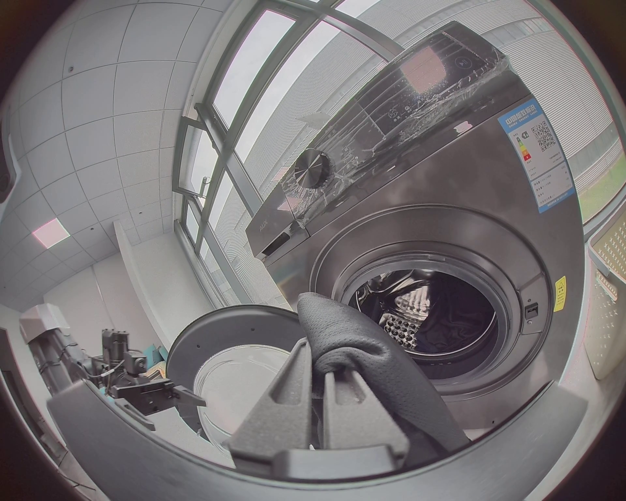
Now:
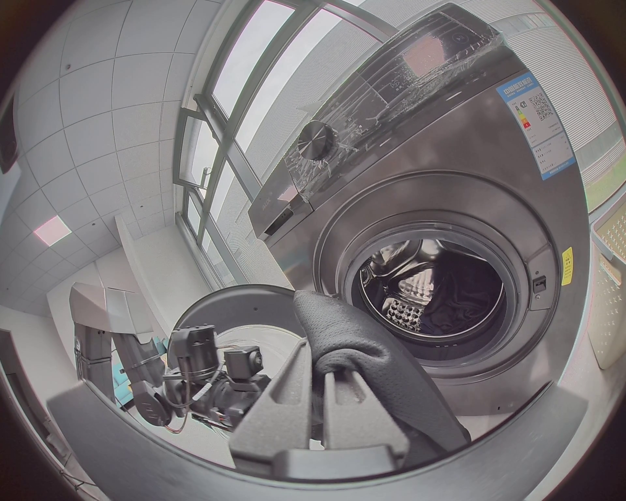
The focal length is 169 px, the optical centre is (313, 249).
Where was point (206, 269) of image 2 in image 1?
[203, 278]
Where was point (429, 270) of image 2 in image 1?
[426, 287]
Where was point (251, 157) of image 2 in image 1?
[250, 167]
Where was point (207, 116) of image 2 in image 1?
[207, 126]
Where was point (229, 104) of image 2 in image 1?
[229, 115]
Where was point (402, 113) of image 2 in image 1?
[399, 145]
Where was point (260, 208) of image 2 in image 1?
[257, 229]
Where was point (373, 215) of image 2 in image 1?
[368, 244]
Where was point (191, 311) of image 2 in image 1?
[192, 328]
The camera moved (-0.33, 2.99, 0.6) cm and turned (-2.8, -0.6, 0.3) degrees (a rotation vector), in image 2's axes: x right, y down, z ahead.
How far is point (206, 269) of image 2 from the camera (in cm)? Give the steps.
Same point in image 1: (203, 278)
Lens distortion: too large to triangulate
Depth by eye ≈ 332.5 cm
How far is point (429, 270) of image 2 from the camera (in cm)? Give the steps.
Same point in image 1: (426, 287)
Lens distortion: too large to triangulate
Depth by eye ≈ 47.5 cm
